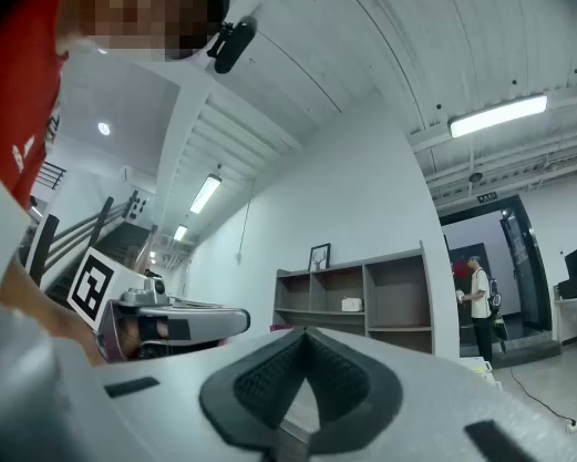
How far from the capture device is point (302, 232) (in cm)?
129.9

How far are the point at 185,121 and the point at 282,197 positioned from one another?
1.478 metres

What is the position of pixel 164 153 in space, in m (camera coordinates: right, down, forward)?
(-1.775, -1.123, 2.032)

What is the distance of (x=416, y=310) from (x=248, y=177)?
9.021 ft

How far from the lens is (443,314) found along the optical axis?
0.446 meters

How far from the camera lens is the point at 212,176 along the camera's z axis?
7.061 ft

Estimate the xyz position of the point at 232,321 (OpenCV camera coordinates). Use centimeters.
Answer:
(-5.3, 8.2, 13.6)

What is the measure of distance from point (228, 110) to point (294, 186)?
1199 mm

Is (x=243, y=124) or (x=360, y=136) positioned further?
(x=243, y=124)

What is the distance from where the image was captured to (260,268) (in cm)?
157.9

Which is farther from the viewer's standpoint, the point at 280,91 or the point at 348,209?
the point at 280,91

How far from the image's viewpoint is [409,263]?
1.992ft

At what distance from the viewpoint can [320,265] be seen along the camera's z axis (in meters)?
0.996

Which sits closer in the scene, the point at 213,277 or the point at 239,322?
the point at 239,322

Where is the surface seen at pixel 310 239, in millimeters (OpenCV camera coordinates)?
(161, 64, 1201)

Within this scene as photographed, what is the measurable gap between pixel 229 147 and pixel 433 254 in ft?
8.173

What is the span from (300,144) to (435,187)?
7.127 ft

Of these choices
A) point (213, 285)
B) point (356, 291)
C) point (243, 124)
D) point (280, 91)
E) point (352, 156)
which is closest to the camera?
point (356, 291)

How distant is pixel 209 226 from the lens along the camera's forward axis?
158.03 inches

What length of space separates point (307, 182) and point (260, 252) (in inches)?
32.43

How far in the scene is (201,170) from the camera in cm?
254.8

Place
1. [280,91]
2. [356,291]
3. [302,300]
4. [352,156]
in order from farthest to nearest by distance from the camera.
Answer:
[280,91] > [352,156] > [302,300] > [356,291]

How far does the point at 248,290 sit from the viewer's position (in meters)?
1.620
